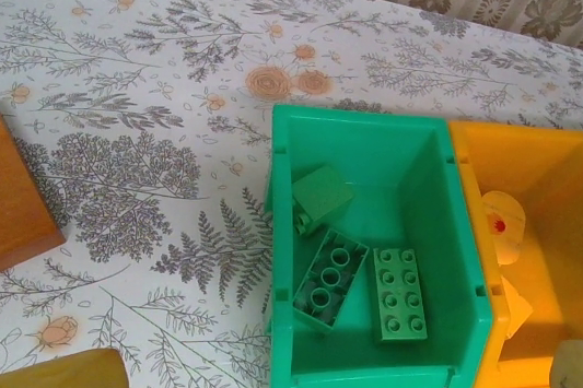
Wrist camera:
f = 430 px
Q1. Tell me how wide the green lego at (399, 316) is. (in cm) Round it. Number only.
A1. 3

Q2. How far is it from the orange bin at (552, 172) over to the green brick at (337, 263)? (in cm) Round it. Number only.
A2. 19

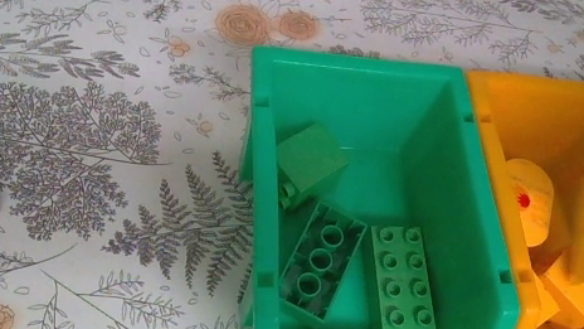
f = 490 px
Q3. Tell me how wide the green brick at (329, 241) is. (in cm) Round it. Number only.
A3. 3

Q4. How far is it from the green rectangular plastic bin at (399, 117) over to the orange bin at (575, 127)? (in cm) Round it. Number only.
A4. 13

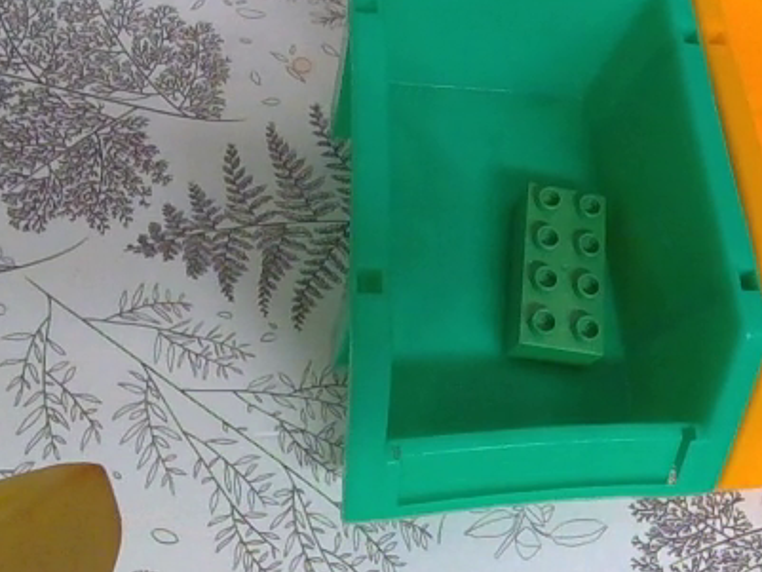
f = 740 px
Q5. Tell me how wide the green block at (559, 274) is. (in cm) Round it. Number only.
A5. 3

